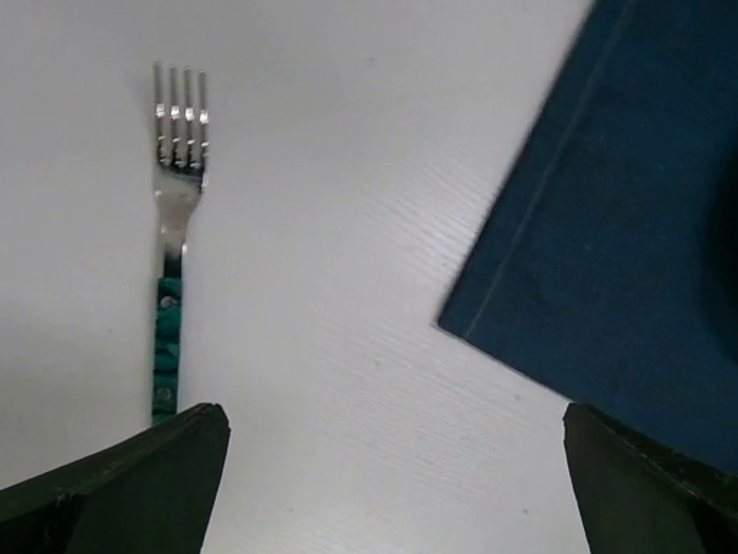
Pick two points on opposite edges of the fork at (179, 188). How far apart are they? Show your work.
Actual span ≈ 14.8 cm
Edge pixels: (179, 369), (180, 71)
Span in pixels = √((180 - 179)² + (369 - 71)²) = 298 px
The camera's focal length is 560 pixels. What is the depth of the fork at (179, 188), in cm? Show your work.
Depth = focal length × actual span / span in pixels = 560 × 14.8 / 298 = 27.8 cm
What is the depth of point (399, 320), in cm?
31.9
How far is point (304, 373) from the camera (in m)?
0.309
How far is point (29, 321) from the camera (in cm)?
27.3
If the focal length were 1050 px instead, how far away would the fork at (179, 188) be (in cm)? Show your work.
Depth = focal length × actual span / span in pixels = 1050 × 14.8 / 298 = 52.1 cm
